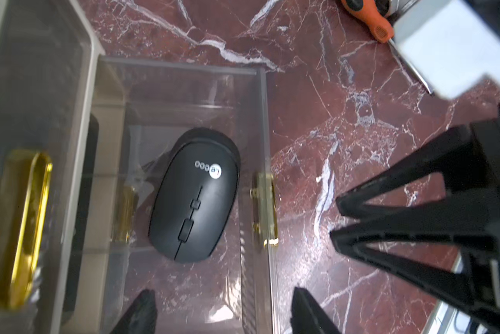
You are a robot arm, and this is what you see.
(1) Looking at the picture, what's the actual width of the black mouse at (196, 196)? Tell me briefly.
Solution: The black mouse at (196, 196) is roughly 55 millimeters across.
